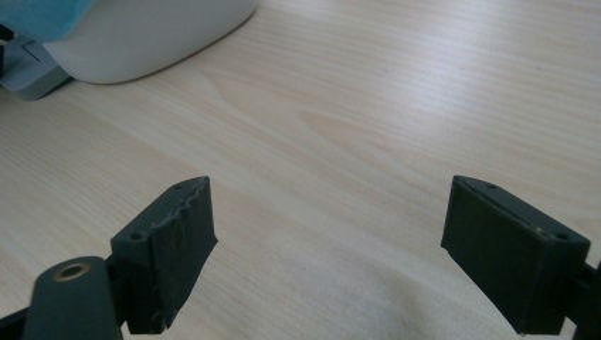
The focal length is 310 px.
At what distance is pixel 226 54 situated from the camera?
0.767 ft

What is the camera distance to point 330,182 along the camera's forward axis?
0.526ft

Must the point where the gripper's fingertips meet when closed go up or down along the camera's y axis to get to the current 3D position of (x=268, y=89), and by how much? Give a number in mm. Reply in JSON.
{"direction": "up", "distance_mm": 60}

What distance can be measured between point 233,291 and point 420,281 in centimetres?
7.9

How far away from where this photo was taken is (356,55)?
0.23 m

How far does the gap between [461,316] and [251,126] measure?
0.463 feet

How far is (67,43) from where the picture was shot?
184 mm

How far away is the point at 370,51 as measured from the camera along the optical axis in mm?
227

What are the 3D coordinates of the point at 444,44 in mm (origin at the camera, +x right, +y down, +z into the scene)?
(108, -94, 229)

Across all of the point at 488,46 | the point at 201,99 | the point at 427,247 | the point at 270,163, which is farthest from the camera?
the point at 488,46

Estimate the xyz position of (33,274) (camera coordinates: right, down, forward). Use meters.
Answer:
(-0.120, 0.047, 0.138)

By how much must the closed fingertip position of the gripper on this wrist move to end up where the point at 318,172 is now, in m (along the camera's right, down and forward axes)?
(0.001, -0.005, 0.052)

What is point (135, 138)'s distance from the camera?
0.609ft

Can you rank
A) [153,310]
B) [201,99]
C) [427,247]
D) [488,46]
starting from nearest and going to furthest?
[153,310], [427,247], [201,99], [488,46]

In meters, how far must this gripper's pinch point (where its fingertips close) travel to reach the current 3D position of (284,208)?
0.04

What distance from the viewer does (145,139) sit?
0.18 m

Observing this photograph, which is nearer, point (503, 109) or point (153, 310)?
point (153, 310)

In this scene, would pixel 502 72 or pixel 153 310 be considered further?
pixel 502 72

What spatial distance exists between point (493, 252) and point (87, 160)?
200mm

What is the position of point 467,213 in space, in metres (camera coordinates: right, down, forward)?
(0.045, 0.012, 0.082)

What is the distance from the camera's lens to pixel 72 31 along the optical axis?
178mm

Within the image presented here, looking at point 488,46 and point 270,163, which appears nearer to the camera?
point 270,163

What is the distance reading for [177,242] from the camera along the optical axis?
2.79 inches

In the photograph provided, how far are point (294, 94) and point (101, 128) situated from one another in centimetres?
12.3

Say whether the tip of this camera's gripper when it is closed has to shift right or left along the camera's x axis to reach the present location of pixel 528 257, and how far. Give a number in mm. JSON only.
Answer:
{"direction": "right", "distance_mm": 39}

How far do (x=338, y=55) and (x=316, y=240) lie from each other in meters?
0.14

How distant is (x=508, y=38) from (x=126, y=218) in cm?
28.4
